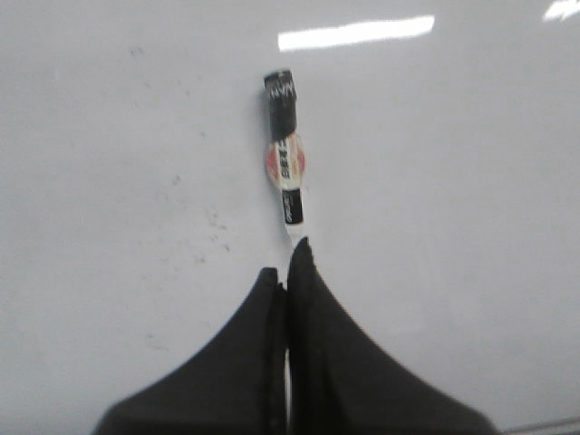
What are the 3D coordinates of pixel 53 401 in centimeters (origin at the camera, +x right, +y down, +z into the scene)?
(-20.7, 17.9, 39.2)

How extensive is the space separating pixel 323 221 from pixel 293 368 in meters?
0.259

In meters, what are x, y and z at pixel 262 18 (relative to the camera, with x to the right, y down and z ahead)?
(-0.020, -0.124, 0.310)

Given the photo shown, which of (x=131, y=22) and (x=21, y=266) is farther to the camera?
(x=21, y=266)

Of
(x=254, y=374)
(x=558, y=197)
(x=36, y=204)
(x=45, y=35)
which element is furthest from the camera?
(x=558, y=197)

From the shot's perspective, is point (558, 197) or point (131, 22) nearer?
point (131, 22)

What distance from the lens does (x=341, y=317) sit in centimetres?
9.3

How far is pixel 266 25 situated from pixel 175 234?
172 mm

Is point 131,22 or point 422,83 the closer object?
point 131,22

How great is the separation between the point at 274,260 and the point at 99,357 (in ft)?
0.564

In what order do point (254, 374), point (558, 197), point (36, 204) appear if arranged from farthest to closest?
point (558, 197)
point (36, 204)
point (254, 374)

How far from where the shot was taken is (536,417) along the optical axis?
17.16 inches

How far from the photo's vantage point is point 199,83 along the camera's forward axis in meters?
0.320

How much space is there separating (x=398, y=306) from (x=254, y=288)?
1.011 ft

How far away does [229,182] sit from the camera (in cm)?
34.5

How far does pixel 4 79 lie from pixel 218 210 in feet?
0.567

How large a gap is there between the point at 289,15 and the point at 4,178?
0.239 meters

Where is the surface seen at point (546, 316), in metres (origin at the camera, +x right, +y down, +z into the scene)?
(0.230, 0.107, 0.404)

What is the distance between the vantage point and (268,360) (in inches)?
2.98

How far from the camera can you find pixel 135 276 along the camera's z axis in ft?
1.187

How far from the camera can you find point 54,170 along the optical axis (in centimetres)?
33.1

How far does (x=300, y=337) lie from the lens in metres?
0.103

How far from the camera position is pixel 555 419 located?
437 mm
